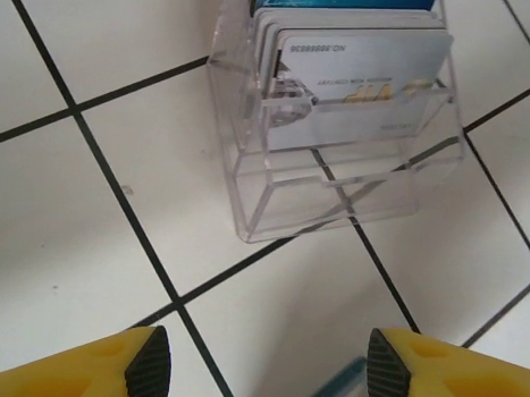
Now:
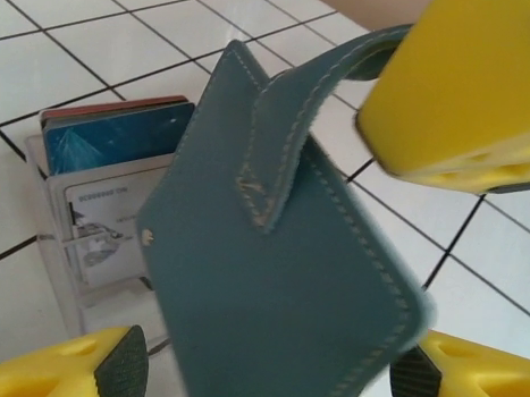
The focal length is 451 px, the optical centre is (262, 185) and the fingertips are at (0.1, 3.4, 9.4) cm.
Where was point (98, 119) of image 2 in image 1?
out of view
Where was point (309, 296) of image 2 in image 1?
out of view
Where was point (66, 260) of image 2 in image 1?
[244, 106]
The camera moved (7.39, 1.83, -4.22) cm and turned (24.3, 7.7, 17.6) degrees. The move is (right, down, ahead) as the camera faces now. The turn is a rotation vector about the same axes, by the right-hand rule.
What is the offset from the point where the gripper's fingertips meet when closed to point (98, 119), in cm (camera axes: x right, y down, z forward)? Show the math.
In image 1: out of view, so can't triangulate
Estimated depth ≈ 23.8 cm
Right of the camera = (x − centre x) × depth ÷ focal length = (98 − 262) × 23.8 ÷ 451 = -8.7 cm
Down from the camera = (y − centre y) × depth ÷ focal length = (119 − 185) × 23.8 ÷ 451 = -3.5 cm
Offset = (right, down, depth) − fingertips = (-8.7, -3.5, 23.8) − (0.1, 3.4, 9.4) = (-8.8, -6.9, 14.4) cm
If I closed now, would that point be between the fingertips? no
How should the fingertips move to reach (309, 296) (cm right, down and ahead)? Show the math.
In image 1: out of view, so can't triangulate
Estimated depth ≈ 9.2 cm
Right of the camera = (x − centre x) × depth ÷ focal length = (309 − 262) × 9.2 ÷ 451 = 1.0 cm
Down from the camera = (y − centre y) × depth ÷ focal length = (296 − 185) × 9.2 ÷ 451 = 2.3 cm
Offset = (right, down, depth) − fingertips = (1.0, 2.3, 9.2) − (0.1, 3.4, 9.4) = (0.9, -1.1, -0.2) cm
If I closed now, would that point be between the fingertips? maybe
